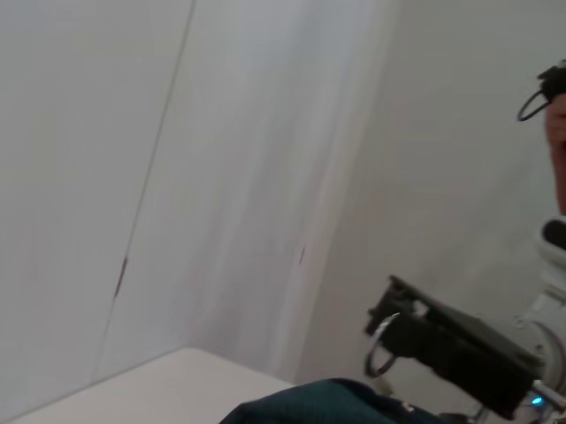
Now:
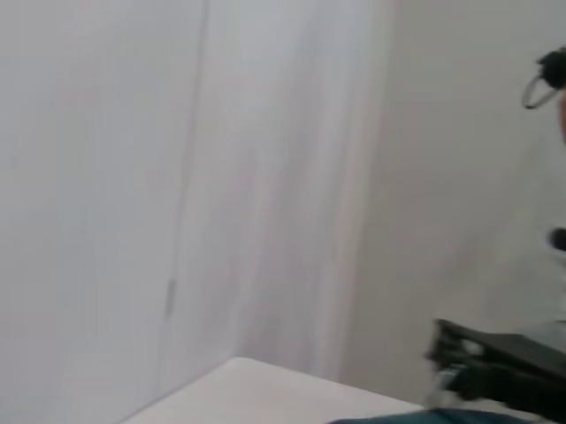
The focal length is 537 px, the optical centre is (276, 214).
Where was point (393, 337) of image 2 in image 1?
[352, 344]
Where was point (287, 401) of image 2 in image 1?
[235, 399]
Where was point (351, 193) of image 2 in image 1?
[325, 194]
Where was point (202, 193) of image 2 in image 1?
[167, 169]
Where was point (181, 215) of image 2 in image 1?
[141, 190]
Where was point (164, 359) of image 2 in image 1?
[106, 342]
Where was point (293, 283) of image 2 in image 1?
[256, 278]
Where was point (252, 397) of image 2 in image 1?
[198, 392]
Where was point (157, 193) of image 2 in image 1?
[116, 161]
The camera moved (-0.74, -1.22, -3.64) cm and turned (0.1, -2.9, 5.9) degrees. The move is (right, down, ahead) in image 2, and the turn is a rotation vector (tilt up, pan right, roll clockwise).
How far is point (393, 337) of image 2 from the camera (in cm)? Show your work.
Same point in image 1: (352, 344)
Lens distortion: small
Without the rotation = (352, 344) rotated by (-0.1, 2.9, -5.9) degrees = (393, 336)
Disparity in y = 336 − 337 = -1 px, too small to triangulate
Depth by eye ≈ 159.1 cm
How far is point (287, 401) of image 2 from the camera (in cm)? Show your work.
Same point in image 1: (235, 399)
Lens distortion: small
Without the rotation = (235, 399) rotated by (-0.1, 2.9, -5.9) degrees = (281, 402)
Disparity in x = 281 − 287 = -6 px, too small to triangulate
Depth by eye ≈ 68.9 cm
